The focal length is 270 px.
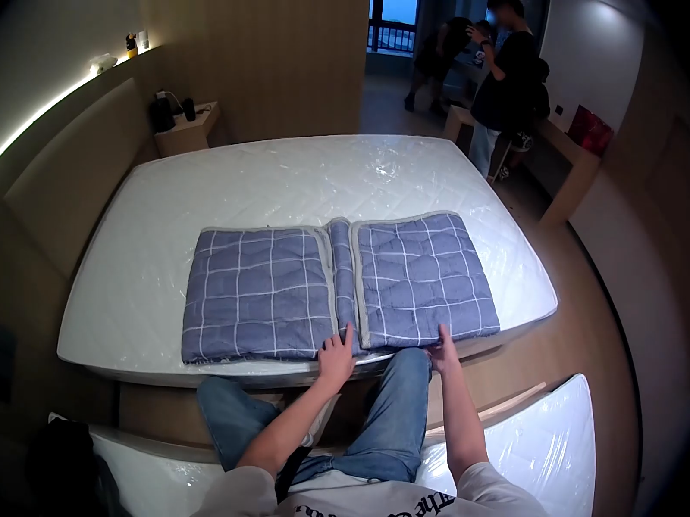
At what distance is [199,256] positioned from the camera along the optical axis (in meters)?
0.701

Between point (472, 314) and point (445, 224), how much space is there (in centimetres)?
30.8

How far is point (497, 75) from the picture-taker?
0.876 metres

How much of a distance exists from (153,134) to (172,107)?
10.41 inches

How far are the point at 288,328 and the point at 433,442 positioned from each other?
507 mm

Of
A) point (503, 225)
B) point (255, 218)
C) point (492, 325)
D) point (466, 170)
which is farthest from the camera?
point (466, 170)

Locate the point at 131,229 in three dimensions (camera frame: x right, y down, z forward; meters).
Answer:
(-0.844, -0.115, 0.798)

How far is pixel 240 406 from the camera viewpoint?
521 millimetres

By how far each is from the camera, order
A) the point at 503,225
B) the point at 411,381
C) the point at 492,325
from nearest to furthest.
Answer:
the point at 411,381
the point at 492,325
the point at 503,225

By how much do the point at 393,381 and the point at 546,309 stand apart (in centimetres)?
68.1

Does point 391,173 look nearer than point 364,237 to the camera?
No

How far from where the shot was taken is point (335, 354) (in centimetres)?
55.4

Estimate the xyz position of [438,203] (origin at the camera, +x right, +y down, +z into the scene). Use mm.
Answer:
(380, -218, 1010)

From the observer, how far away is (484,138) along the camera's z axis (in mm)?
1193

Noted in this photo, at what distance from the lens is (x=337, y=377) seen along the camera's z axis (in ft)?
1.692

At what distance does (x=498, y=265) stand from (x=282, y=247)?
0.747 m

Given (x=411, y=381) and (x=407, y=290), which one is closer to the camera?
(x=411, y=381)

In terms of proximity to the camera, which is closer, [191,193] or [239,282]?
[239,282]

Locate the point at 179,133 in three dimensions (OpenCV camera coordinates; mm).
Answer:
(-1079, -833, 1363)

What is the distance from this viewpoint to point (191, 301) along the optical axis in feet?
2.047

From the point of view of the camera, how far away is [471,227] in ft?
3.058

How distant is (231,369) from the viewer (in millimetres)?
595

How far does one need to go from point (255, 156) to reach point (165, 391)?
1.079 metres
